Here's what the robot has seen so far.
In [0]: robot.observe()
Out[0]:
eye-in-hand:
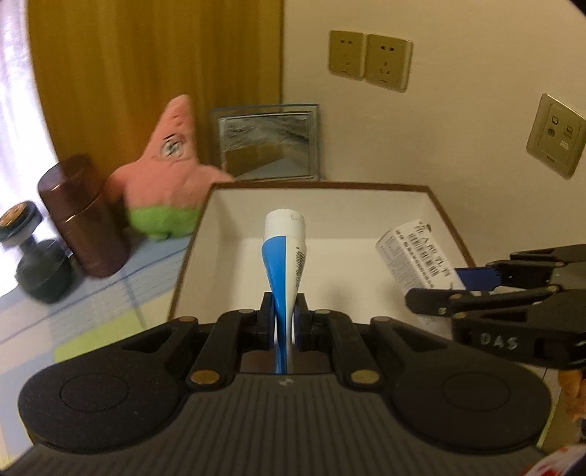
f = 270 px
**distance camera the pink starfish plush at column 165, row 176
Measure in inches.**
roughly 15.5 inches

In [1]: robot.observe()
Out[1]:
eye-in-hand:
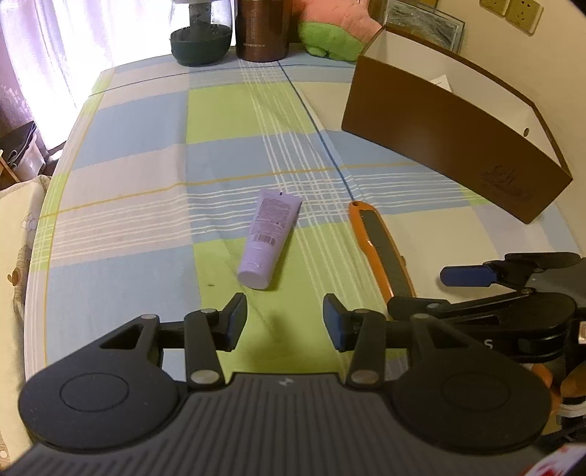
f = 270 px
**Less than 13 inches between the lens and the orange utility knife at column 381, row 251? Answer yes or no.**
yes

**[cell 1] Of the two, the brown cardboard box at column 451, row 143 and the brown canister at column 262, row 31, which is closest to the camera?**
the brown cardboard box

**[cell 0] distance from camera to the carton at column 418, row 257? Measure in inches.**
roughly 7.1 inches

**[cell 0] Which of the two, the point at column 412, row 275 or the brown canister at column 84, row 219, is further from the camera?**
the brown canister at column 84, row 219

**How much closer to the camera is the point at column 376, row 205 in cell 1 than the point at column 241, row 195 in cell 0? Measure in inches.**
4.4 inches

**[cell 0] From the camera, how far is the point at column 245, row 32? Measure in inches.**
roughly 17.3 inches

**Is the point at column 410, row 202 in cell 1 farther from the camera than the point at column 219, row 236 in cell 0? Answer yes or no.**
no

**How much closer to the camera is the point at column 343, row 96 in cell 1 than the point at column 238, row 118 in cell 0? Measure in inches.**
3.4 inches

